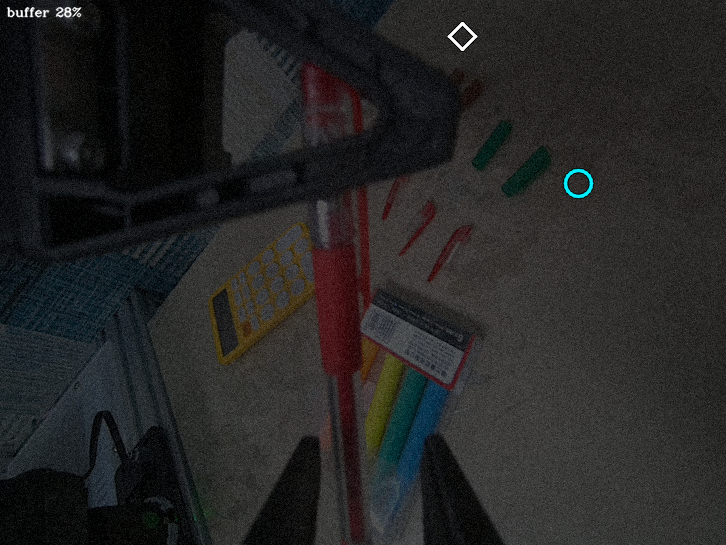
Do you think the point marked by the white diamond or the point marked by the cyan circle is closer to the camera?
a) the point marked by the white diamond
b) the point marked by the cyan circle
b
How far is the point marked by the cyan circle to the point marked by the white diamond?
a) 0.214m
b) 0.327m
a
